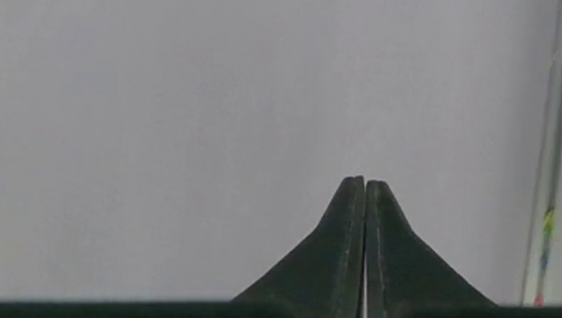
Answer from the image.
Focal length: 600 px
Input: Which of these is closer to the viewer: point (81,174) or point (477,205)?
Output: Point (81,174).
Input: quick check: point (6,45) or point (330,135) closer to cam?
Output: Point (6,45).
Input: Report the depth value at point (461,252).
Output: 41.8 centimetres.
Input: Checking: how far is point (2,209) from my camera right now?
Output: 22.8 centimetres.
Input: the depth at point (418,208)?
Output: 38.4 centimetres.
Input: what's the real distance point (330,135) to point (81,174)
Output: 13.2 centimetres.
